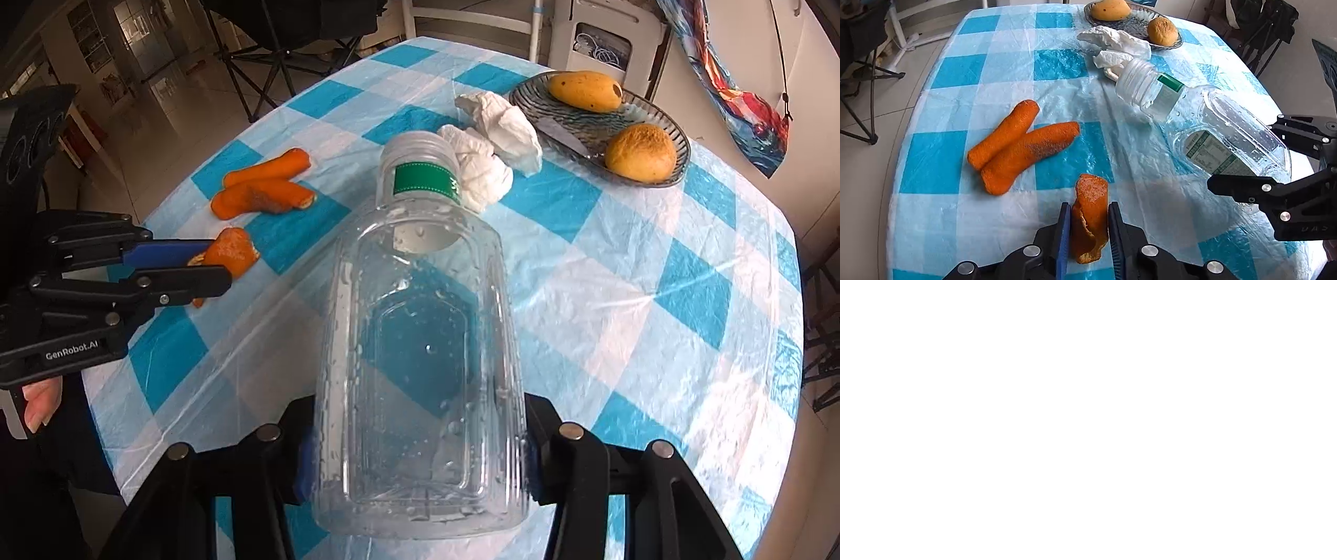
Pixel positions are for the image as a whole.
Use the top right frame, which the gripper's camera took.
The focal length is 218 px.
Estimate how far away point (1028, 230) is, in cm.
12.5
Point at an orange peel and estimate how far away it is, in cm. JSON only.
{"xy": [1091, 218], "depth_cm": 11.2}
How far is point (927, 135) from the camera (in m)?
0.147
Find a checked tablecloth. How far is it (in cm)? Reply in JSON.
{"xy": [1004, 66], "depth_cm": 20.3}
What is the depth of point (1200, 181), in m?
0.163
